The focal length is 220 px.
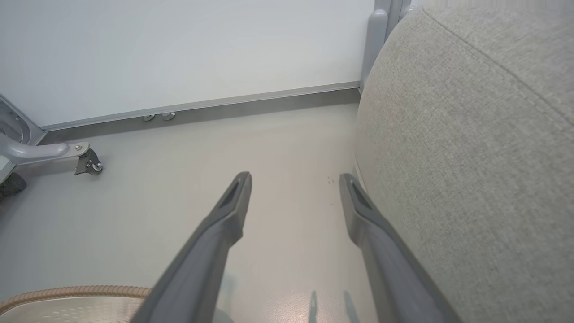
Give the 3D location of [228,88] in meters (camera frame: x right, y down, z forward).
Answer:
(-0.159, -0.239, 0.581)

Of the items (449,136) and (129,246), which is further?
(129,246)

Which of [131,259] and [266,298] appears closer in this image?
[266,298]

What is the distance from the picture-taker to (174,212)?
1.627 feet

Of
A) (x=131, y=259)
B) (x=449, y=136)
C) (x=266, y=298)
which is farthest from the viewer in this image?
(x=131, y=259)

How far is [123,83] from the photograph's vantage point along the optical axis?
0.55 meters

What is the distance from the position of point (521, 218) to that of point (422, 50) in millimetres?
158

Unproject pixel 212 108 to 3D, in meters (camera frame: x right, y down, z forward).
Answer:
(-0.252, -0.230, 0.727)

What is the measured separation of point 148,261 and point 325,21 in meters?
0.62

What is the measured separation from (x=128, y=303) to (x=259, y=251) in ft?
0.70

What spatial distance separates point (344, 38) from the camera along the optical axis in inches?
19.51

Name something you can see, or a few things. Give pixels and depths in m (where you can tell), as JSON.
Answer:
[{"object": "metal baseboard", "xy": [201, 110]}, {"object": "caster wheel", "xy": [94, 168], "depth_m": 0.583}, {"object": "seat", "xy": [470, 135], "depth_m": 0.137}]

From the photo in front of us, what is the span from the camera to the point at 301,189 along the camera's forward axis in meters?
0.49

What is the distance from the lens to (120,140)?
0.68 meters

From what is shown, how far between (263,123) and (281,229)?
34.4 centimetres

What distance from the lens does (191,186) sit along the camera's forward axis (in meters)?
0.54

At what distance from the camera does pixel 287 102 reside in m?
0.70

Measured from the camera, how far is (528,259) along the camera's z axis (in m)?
0.10
